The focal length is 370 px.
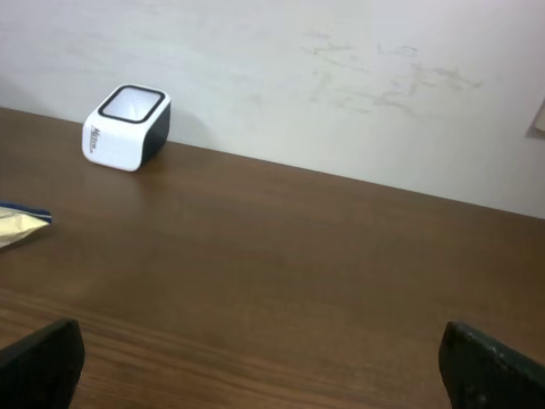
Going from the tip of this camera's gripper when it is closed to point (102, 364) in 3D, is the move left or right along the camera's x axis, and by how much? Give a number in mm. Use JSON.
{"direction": "left", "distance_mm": 118}

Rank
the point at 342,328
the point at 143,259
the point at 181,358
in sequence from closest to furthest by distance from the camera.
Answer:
the point at 181,358 → the point at 342,328 → the point at 143,259

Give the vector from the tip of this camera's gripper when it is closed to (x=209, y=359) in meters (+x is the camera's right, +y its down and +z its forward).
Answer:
(-0.044, 0.083, 0.182)

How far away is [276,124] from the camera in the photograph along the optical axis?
59.7 cm

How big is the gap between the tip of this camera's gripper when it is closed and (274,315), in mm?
242

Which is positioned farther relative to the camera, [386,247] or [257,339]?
[386,247]

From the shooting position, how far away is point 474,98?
1.779 ft

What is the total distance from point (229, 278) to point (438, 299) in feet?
0.72

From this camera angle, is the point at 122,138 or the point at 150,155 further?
the point at 150,155

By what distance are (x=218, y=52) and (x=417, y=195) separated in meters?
0.39

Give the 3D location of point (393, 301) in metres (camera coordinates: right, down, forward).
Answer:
(0.122, 0.098, 0.375)

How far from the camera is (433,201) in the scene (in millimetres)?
604

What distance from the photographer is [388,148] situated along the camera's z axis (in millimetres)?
594

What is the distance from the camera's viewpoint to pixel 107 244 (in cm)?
36.9

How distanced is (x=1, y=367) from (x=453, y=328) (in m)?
0.10

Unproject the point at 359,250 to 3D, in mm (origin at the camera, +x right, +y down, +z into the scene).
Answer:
(103, 55, 444)

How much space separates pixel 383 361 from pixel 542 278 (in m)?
0.29

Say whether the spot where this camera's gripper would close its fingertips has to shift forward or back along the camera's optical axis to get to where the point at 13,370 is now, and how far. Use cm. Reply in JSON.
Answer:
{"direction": "back", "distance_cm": 2.7}

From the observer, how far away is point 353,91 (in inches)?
22.03

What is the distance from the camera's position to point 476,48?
1.678 feet

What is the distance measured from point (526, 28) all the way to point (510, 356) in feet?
1.88

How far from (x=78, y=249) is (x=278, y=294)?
20.1 cm

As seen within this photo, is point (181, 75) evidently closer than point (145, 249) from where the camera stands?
No

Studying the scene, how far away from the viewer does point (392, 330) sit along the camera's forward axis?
34.0 centimetres

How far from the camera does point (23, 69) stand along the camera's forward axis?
0.60m

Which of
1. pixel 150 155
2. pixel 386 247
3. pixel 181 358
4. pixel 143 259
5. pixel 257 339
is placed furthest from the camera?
pixel 150 155

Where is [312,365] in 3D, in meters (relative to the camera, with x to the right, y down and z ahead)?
(0.032, 0.126, 0.291)
